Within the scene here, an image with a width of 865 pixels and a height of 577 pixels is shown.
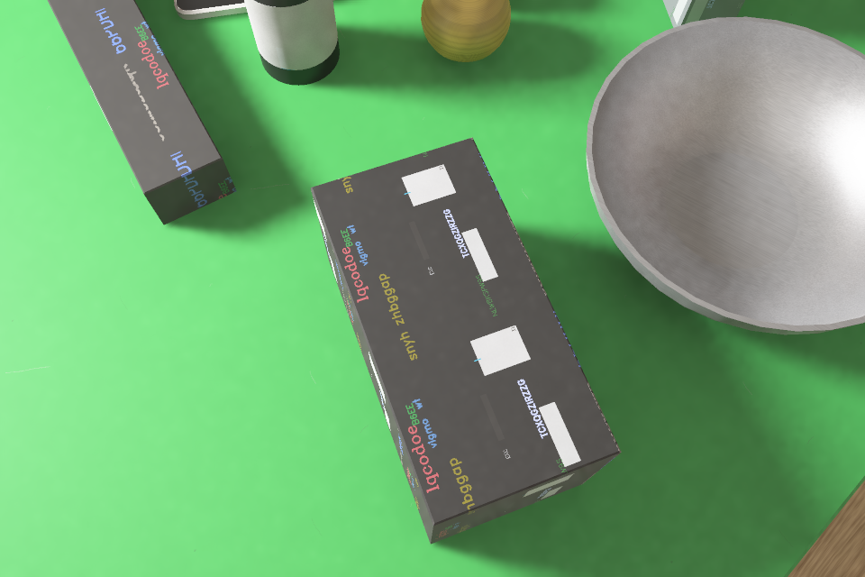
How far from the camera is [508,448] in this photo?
31.8cm

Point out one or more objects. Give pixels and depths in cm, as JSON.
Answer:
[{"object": "box", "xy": [459, 339], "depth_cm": 33.7}]

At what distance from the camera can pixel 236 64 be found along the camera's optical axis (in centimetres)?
49.9

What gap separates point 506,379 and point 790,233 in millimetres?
228

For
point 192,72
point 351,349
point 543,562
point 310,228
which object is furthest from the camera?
point 192,72

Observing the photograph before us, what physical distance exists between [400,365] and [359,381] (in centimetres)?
8.9

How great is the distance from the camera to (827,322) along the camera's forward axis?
1.285 ft

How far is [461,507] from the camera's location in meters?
0.309

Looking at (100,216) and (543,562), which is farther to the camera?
(100,216)

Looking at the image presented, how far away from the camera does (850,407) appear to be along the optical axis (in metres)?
0.415

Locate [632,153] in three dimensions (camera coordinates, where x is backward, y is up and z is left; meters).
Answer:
(-0.461, 0.081, -0.121)

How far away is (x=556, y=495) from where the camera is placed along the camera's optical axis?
0.394 m

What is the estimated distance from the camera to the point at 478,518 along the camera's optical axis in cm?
35.4

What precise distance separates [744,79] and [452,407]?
0.964 ft

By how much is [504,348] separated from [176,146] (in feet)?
0.742

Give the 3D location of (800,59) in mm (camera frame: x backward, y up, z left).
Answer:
(-456, 136, -220)

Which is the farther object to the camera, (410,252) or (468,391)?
(410,252)

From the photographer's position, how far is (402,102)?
0.489 m
